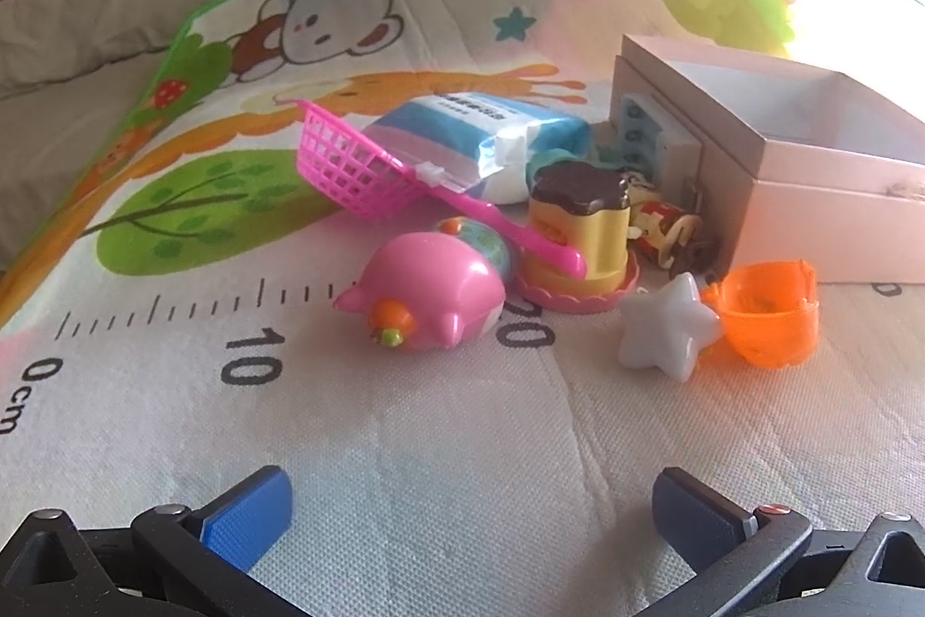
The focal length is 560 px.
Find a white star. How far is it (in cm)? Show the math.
Position in the image: (667, 324)
Opposite edges: (638, 290), (690, 374)
Size in pixels = sqrt((690 - 638)^2 + (374 - 290)^2) = 99 px
Real size: about 3.4 cm
Distance = focal length * real size / size in pixels = 560 * 3.4 / 99 = 19.2 cm
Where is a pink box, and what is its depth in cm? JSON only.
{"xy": [814, 168], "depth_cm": 19.9}
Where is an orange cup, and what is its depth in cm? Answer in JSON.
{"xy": [784, 287], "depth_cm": 19.4}
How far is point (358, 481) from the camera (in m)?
0.16
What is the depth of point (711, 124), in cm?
22.9
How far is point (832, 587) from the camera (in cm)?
6.4
